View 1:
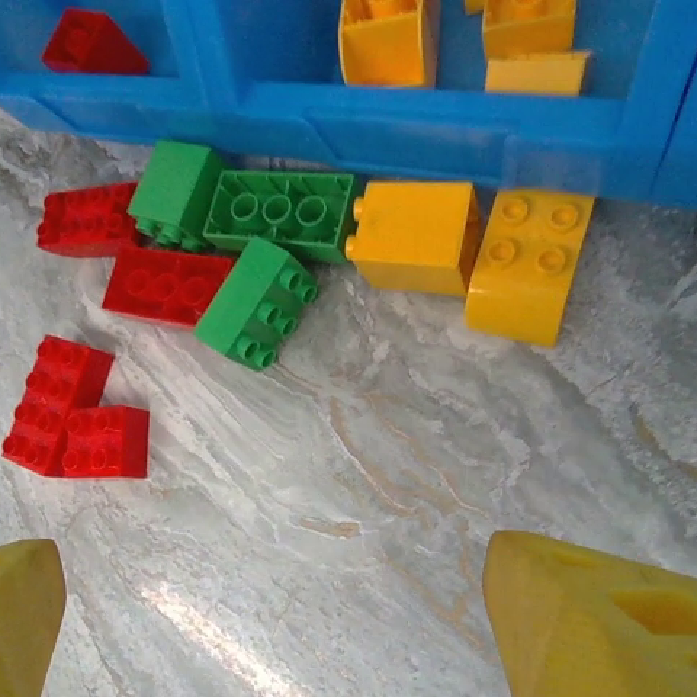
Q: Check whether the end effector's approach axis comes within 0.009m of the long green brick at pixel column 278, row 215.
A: no
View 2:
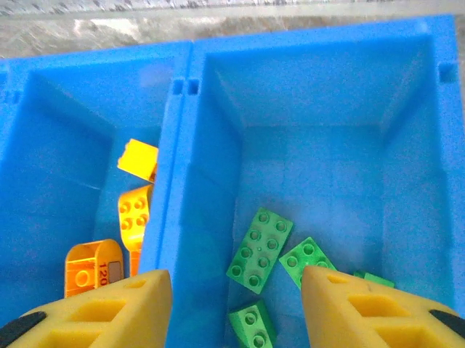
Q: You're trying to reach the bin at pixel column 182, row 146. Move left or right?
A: left
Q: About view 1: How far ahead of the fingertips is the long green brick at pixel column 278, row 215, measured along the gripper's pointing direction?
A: roughly 0.181m
